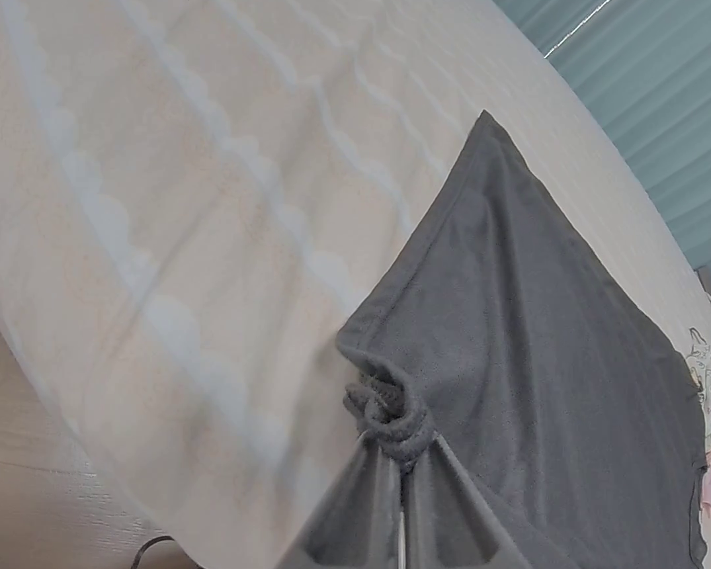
The range from the camera to the spot at pixel (678, 393) is 0.349 metres.
The distance from the camera to the spot at pixel (239, 125) is 0.180 metres.
Given the spot at pixel (595, 22) and the spot at pixel (168, 179), the farther one from the lens is the spot at pixel (595, 22).
From the look of it, the spot at pixel (151, 59) is 0.165 metres from the camera.
The spot at pixel (431, 211) lies at roughly 0.229 metres from the camera.
The depth of the spot at pixel (320, 422) is 0.144 metres.
